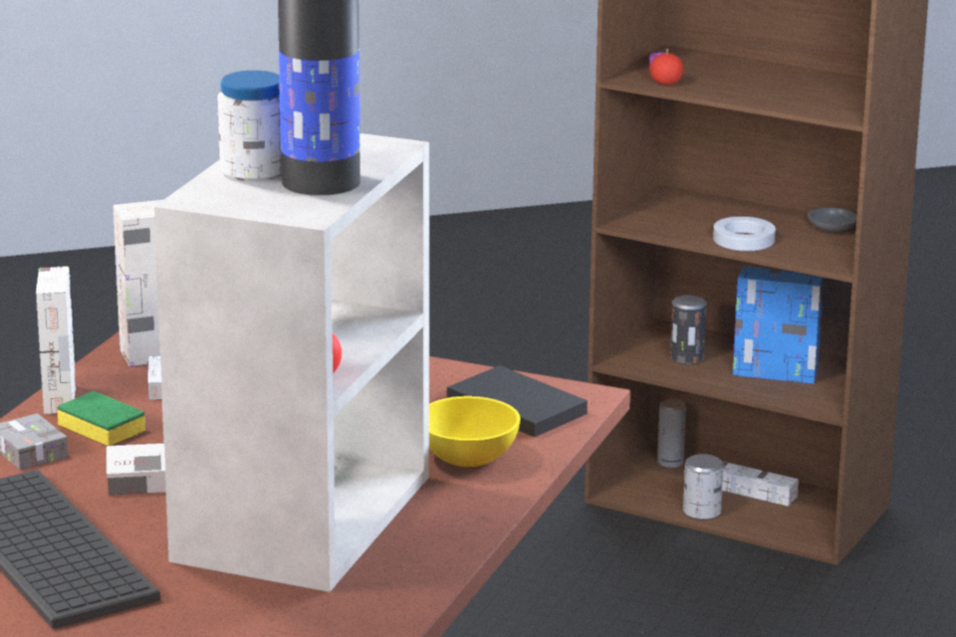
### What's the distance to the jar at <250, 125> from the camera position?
287 centimetres

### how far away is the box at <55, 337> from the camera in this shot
332 centimetres

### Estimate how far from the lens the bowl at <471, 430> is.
329 centimetres

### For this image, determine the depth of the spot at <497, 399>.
337 centimetres

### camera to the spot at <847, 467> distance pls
484 centimetres

